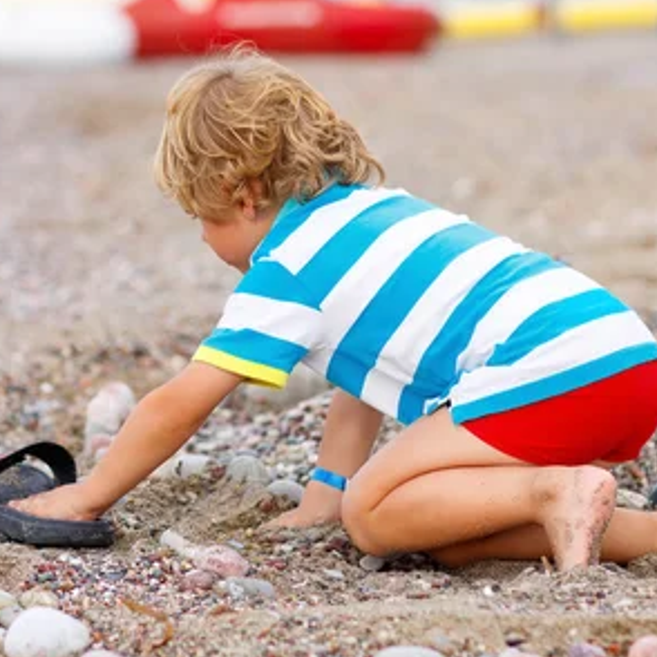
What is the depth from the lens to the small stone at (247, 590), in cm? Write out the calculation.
Edge pixels: (221, 587), (275, 590)
Actual size parallel to the image plane ≈ 9.8 cm
Size in the image = √((275 - 221)² + (590 - 587)²) = 54 px
Focal length ≈ 1440 px
Depth = focal length · actual size / size in the image = 1440 · 9.8 / 54 = 261.3 cm
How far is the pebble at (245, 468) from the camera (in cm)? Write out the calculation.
Edge pixels: (225, 468), (268, 471)
Actual size parallel to the image plane ≈ 9.8 cm
Size in the image = √((268 - 225)² + (471 - 468)²) = 43 px
Depth = focal length · actual size / size in the image = 1440 · 9.8 / 43 = 328.2 cm
